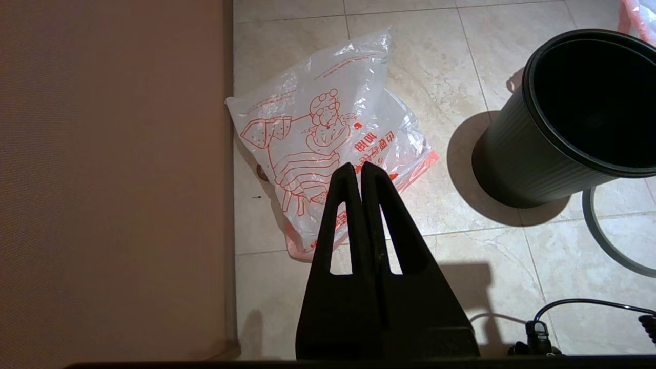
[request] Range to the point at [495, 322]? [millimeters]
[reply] 643 millimeters.
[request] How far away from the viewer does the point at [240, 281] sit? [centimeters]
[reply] 64.5 centimeters.
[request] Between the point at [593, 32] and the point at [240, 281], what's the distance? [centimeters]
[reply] 74.7 centimeters.
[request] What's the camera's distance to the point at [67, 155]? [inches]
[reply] 10.5 inches.
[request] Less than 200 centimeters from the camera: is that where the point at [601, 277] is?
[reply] Yes.
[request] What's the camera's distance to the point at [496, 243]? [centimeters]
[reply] 69.1 centimeters.
